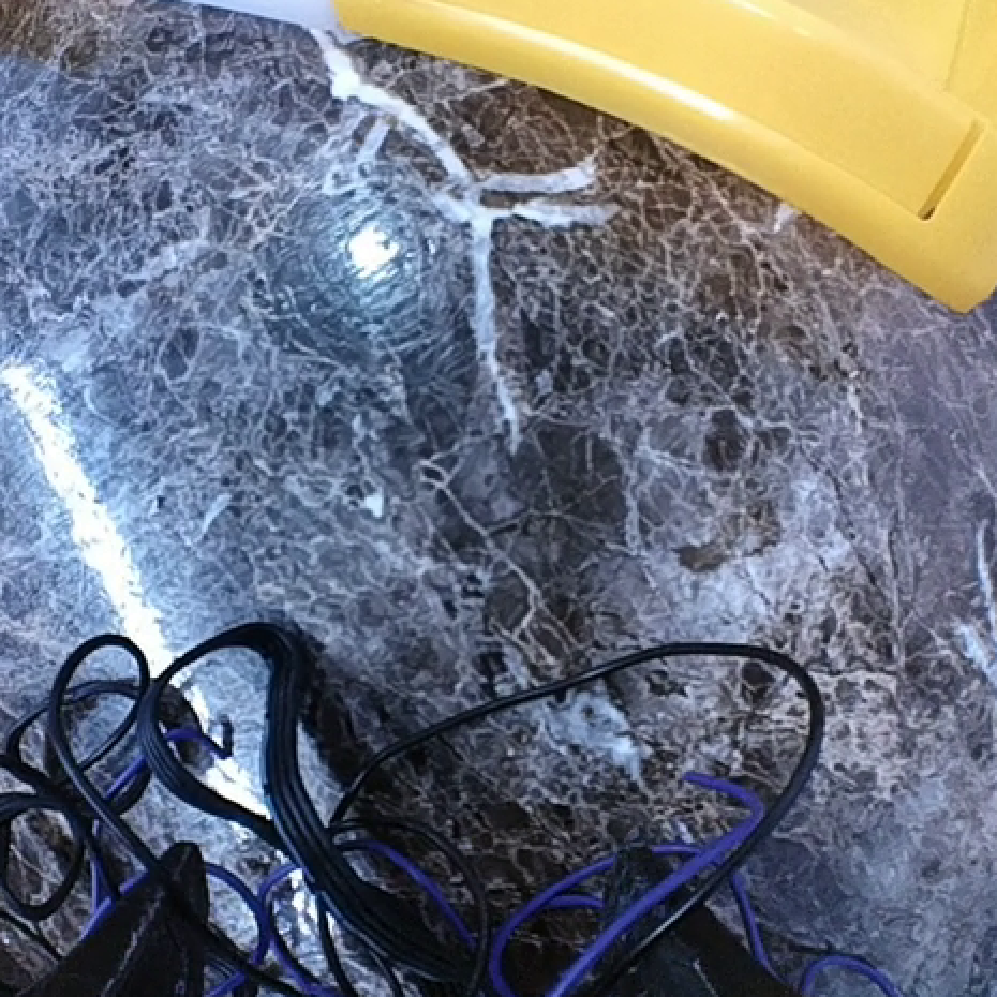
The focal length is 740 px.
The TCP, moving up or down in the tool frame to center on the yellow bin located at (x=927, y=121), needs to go 0.10 m up.
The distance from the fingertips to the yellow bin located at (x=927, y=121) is 0.13 m.
